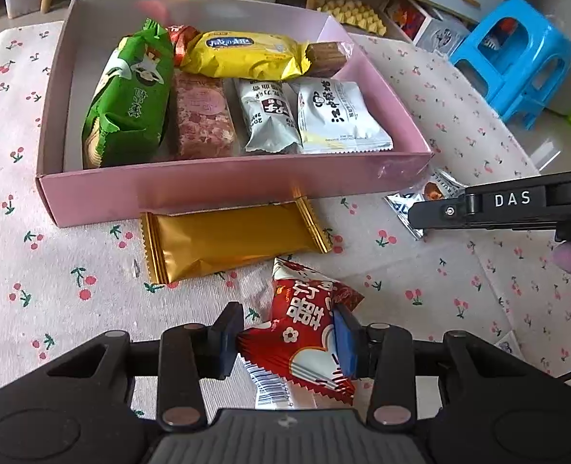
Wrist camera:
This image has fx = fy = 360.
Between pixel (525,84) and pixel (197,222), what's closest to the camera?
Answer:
pixel (197,222)
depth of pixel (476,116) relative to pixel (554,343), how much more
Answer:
138 millimetres
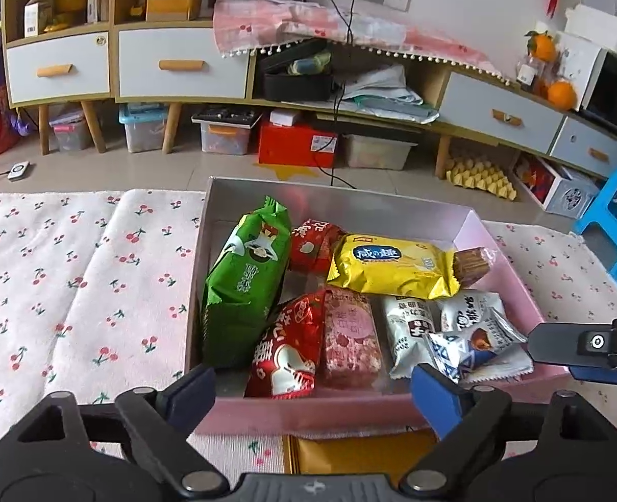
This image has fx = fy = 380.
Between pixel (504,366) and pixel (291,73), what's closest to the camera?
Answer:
pixel (504,366)
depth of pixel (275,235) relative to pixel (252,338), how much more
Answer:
44 millimetres
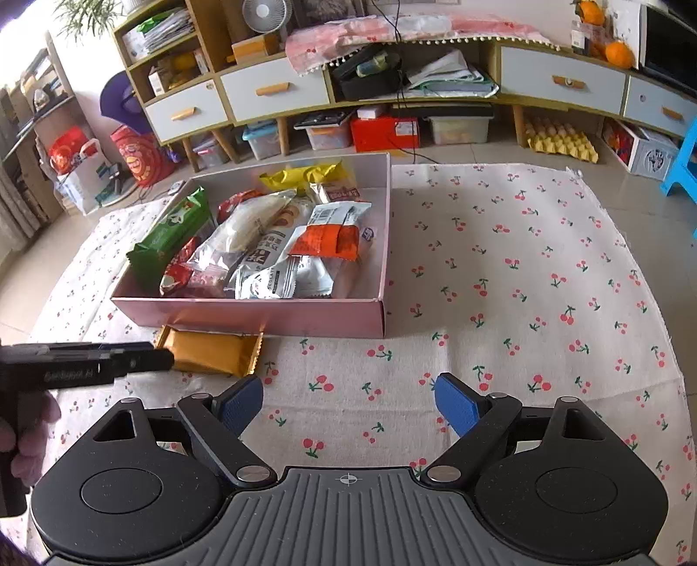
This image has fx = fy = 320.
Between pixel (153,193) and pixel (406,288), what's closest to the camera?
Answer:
pixel (406,288)
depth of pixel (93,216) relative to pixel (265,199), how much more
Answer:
1068 millimetres
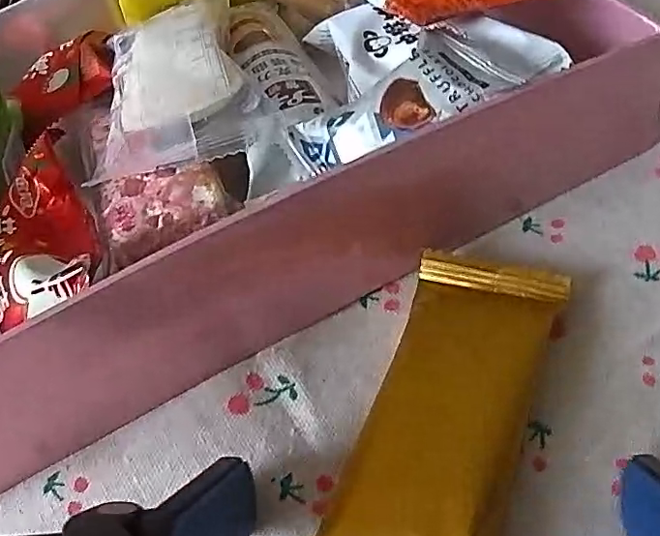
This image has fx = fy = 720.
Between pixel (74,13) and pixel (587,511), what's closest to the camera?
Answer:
pixel (587,511)
